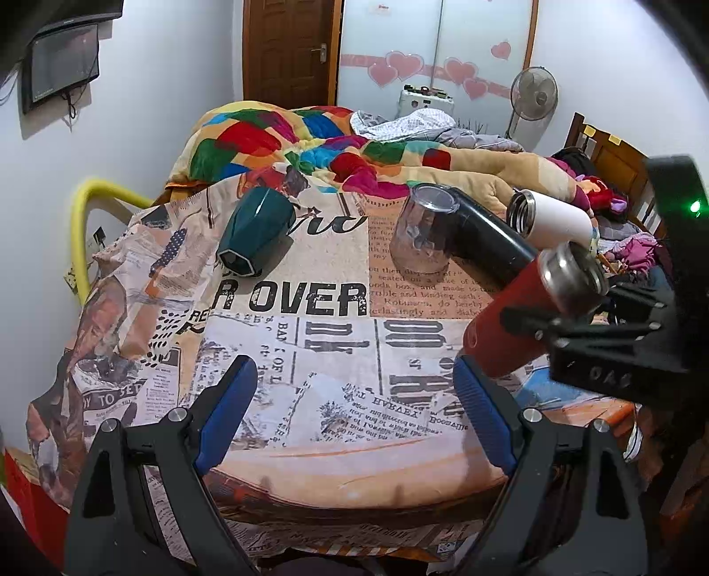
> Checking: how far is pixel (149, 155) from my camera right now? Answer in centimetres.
Its depth is about 108.5 cm.
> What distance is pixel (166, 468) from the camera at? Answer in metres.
About 0.046 m.
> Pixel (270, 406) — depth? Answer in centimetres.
That's 19.9 cm.
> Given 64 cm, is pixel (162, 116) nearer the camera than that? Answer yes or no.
no
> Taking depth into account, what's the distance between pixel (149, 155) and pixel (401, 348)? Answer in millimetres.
Estimated: 1687 mm.
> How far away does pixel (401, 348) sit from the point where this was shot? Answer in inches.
Close to 9.5 in.
